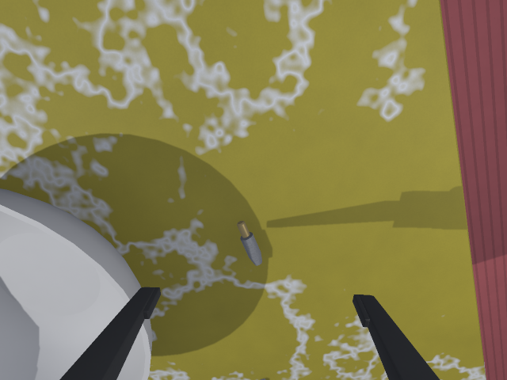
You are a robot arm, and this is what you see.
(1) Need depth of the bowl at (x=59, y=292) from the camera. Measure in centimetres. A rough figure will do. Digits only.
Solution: 19
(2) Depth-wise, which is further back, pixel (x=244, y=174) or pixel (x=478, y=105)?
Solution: pixel (x=478, y=105)
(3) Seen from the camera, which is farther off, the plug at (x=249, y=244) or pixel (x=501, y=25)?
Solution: pixel (x=501, y=25)
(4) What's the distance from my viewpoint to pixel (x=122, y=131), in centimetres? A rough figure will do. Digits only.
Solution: 15
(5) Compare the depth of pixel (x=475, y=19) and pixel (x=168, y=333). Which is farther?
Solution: pixel (x=475, y=19)
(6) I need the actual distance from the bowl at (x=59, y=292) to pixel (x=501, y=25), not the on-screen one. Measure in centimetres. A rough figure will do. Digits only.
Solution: 104
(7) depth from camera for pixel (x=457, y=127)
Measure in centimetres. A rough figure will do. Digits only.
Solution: 77
